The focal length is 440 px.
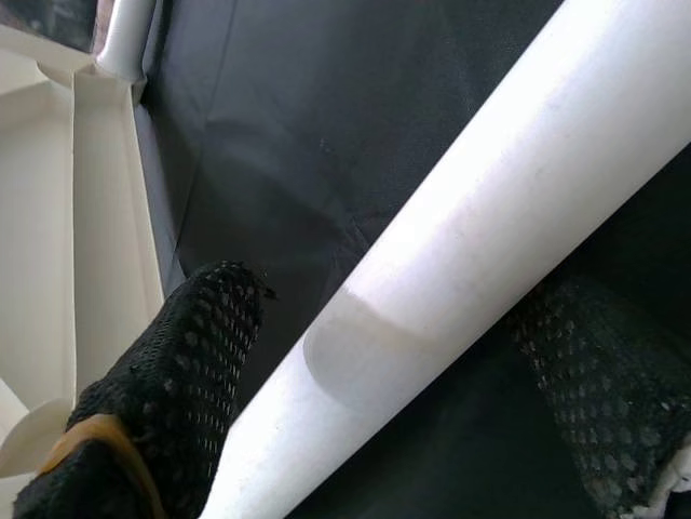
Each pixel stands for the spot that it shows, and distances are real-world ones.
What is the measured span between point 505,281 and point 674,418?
1.13 inches

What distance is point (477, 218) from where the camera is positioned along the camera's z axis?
81 mm

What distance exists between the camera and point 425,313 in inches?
3.31

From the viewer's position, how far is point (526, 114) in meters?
0.076

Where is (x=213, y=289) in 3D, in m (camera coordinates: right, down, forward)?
(-0.025, 0.006, 0.082)

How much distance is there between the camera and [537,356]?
0.266ft

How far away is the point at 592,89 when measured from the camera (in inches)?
2.76

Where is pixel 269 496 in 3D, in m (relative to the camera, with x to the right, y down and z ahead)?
(-0.022, 0.068, 0.126)

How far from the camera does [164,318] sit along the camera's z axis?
0.213 feet

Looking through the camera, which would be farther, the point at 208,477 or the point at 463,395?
the point at 463,395

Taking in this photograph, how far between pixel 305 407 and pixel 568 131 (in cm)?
7.3

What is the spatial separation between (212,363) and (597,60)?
0.080 meters

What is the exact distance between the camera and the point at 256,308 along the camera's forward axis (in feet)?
0.331

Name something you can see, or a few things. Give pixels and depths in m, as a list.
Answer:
- leg [454, 269]: 0.085 m

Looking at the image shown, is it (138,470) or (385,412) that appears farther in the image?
(385,412)

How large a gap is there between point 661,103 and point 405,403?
0.071 meters

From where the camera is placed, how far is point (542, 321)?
0.079m
